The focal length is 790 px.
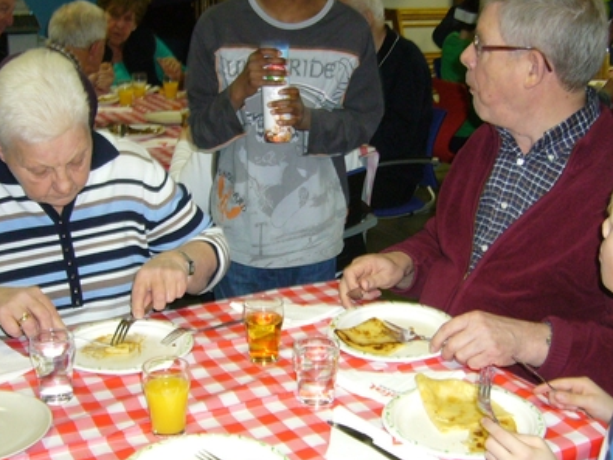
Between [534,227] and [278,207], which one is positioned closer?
[534,227]

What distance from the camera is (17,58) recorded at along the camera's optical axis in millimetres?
1867

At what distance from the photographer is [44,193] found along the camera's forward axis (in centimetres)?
192

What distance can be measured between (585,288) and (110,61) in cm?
479

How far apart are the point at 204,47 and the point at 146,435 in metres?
1.61

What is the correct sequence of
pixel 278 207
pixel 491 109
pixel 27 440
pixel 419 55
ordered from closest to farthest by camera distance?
pixel 27 440
pixel 491 109
pixel 278 207
pixel 419 55

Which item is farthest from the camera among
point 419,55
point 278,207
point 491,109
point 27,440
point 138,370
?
point 419,55

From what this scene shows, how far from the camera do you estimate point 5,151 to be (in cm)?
186

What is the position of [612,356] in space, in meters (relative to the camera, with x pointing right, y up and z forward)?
(0.70, -0.29, 1.82)

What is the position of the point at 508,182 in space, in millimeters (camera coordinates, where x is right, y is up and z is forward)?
(528, 123, 2088)

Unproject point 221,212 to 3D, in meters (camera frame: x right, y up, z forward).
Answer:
(-0.30, 0.06, 2.79)

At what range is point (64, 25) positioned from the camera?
5.06 meters

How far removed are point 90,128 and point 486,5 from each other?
1047 mm

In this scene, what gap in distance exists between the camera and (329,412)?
5.03ft

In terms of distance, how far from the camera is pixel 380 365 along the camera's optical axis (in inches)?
68.7

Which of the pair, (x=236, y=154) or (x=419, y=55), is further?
(x=419, y=55)

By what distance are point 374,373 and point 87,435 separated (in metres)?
0.61

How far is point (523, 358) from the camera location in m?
1.76

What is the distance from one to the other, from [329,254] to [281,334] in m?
0.95

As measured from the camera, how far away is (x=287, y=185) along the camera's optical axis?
2.70 m

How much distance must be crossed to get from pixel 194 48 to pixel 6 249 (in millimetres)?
1064

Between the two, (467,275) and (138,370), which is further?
(467,275)

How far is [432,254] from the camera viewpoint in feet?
7.60
